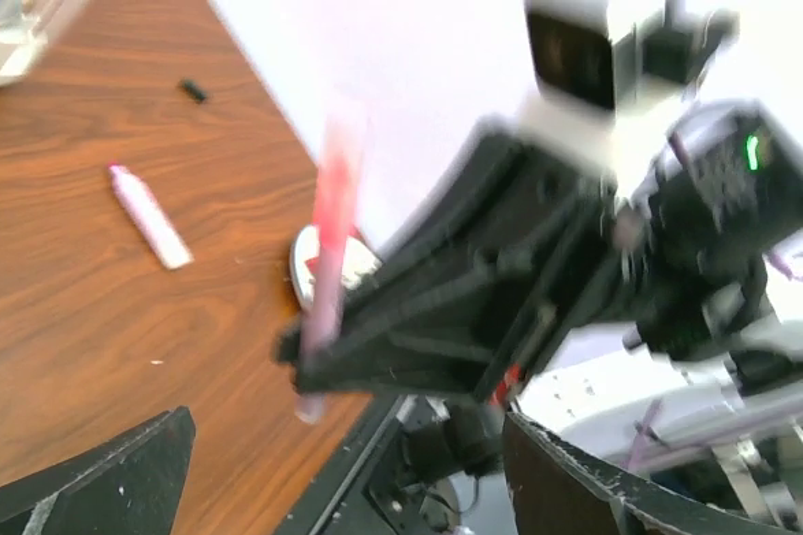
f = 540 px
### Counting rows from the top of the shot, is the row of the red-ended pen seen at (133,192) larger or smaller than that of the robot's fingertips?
smaller

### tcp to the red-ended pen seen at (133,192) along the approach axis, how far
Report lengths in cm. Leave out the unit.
30.6

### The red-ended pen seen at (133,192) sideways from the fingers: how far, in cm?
left 19.2

